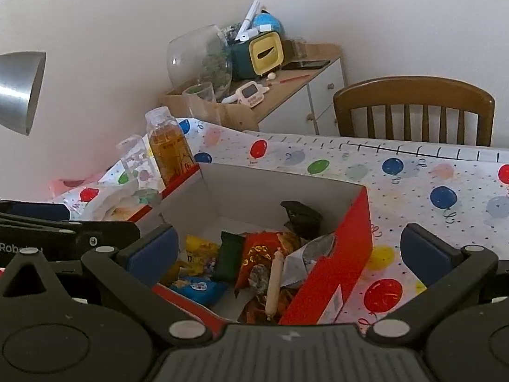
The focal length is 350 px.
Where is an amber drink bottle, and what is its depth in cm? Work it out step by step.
Pixel: (168, 150)
Opposite edges: (151, 151), (185, 137)
Size in the image = sqrt((185 - 151)**2 + (151 - 137)**2) = 37 px
Physical size ~ 6.5 cm
Distance = focal length * physical size / size in the image = 350 * 6.5 / 37 = 61.5 cm
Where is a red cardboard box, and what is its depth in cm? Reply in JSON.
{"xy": [340, 253], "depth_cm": 34.6}
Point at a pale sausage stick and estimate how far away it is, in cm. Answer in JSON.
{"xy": [274, 283], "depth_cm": 34.3}
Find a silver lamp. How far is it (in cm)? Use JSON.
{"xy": [3, 90], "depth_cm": 37.6}
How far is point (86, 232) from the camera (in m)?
0.152
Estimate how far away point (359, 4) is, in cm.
117.5
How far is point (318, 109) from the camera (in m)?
1.151
